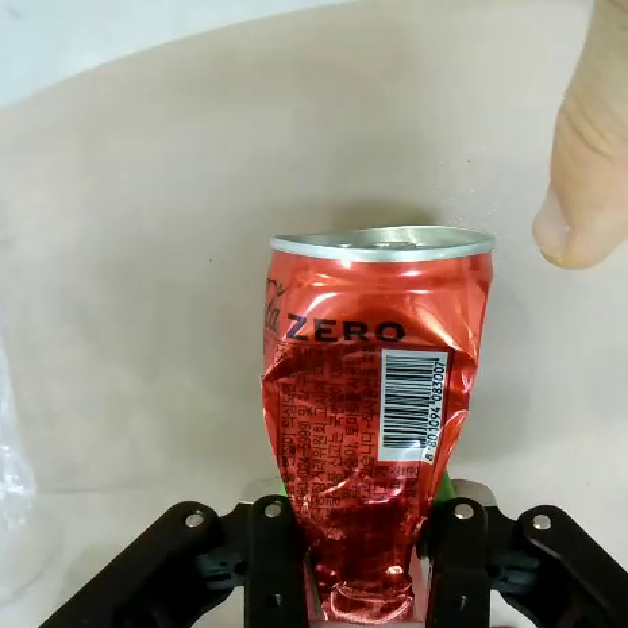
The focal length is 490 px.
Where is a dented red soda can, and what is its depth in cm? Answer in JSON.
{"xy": [372, 390], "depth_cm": 9.3}
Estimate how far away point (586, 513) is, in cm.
17.0
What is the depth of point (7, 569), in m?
0.19
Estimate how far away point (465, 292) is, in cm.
9.2
